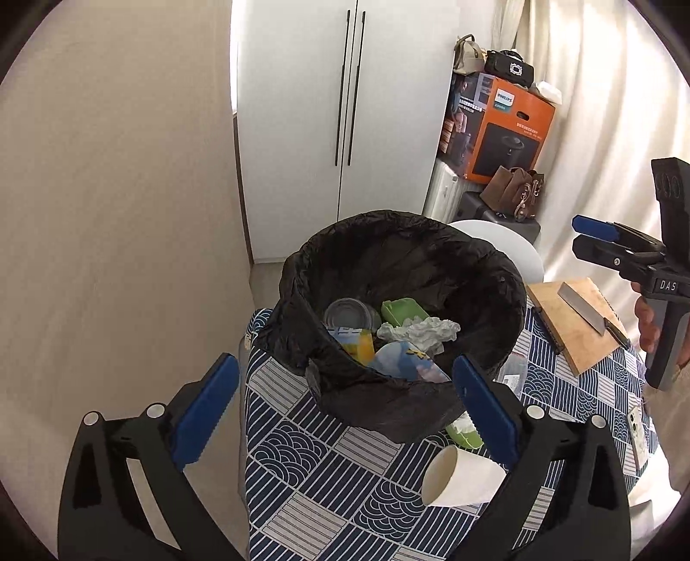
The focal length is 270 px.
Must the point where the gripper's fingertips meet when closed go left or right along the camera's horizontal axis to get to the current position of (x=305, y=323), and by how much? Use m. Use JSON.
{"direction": "left", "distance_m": 0.030}

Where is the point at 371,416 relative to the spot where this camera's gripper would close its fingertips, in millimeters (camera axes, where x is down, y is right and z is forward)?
(71, 21, 59)

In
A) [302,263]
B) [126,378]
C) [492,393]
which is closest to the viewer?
[492,393]

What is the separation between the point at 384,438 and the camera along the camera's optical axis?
11.72 inches

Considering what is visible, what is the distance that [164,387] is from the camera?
0.393 meters

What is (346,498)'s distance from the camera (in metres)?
0.238

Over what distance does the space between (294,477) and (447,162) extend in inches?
54.79

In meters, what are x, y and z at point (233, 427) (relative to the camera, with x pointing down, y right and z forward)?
(0.524, -0.397, 0.791)

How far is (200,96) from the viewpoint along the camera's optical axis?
530mm

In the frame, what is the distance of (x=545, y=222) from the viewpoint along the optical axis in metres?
1.013

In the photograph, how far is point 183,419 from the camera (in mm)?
63

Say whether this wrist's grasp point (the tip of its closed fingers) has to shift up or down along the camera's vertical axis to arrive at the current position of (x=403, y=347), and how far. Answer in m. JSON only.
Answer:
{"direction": "down", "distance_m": 0.025}

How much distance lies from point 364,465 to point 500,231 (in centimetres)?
60.2

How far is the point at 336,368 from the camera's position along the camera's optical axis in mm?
196

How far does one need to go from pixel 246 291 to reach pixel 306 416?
3.480 ft

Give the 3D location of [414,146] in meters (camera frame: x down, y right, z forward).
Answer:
(-0.675, 0.350, 1.186)

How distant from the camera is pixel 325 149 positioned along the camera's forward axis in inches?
44.92

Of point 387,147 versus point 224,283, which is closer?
point 224,283

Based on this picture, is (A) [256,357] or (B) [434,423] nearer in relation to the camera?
(B) [434,423]

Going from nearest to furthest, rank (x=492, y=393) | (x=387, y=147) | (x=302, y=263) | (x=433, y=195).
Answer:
(x=492, y=393), (x=302, y=263), (x=387, y=147), (x=433, y=195)

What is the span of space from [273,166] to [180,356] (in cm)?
97.8

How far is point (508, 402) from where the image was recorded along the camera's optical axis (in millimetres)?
70

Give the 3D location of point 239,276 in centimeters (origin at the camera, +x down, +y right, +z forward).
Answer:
(-2.0, -47.8, 115.3)

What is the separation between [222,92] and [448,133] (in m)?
1.058

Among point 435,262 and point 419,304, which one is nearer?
point 435,262

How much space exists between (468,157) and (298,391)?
1.156 meters

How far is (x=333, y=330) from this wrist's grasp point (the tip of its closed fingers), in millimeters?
153
